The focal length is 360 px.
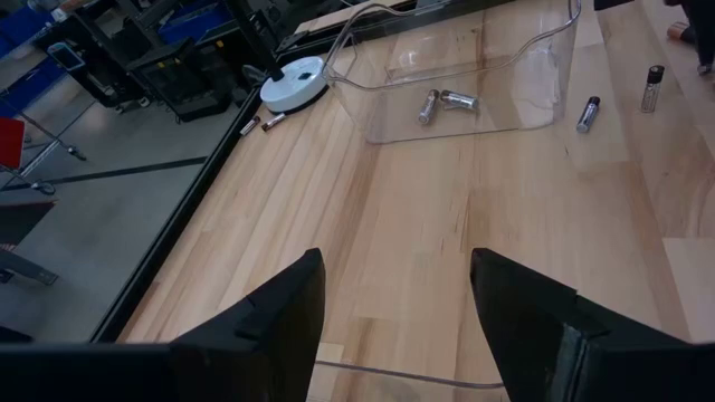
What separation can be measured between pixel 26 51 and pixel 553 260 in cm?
494.6

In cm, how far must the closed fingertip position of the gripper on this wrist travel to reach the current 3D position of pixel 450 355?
19.2

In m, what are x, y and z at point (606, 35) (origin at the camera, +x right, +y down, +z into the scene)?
(0.289, -0.199, 0.420)

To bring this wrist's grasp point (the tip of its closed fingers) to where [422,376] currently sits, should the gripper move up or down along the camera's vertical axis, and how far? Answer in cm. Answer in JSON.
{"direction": "down", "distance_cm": 10.8}

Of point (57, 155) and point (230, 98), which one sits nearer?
point (230, 98)

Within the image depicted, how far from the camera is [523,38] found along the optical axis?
47.8cm

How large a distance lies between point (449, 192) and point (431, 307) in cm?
12.1

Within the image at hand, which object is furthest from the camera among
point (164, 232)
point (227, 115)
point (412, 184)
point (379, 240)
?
point (227, 115)

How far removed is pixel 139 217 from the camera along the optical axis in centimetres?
234.8

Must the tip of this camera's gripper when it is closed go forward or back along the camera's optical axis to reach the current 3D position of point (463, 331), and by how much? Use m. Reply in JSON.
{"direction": "forward", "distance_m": 0.165}

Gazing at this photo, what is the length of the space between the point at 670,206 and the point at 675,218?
1.1 centimetres

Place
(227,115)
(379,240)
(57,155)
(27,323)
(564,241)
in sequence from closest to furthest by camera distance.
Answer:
(564,241) < (379,240) < (27,323) < (227,115) < (57,155)

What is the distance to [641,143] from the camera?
31.5 centimetres

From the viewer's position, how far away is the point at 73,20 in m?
3.198

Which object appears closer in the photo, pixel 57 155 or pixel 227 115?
pixel 227 115

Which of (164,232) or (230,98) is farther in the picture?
(230,98)

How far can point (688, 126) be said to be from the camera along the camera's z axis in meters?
0.308

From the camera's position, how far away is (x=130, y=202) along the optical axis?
253.6 cm

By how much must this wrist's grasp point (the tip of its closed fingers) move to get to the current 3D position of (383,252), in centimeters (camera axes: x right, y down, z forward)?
(1.3, 2.8, 23.9)

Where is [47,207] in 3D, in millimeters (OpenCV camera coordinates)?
(-2690, 25, 3082)

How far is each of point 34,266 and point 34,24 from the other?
262.6 cm

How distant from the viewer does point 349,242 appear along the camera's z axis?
37.4 centimetres

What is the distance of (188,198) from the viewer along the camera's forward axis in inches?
20.77

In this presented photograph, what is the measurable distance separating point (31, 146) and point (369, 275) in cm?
462.4

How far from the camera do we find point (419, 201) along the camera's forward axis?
37.3 cm

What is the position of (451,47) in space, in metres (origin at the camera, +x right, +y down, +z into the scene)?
(0.136, -0.232, 0.532)

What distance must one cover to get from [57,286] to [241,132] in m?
2.396
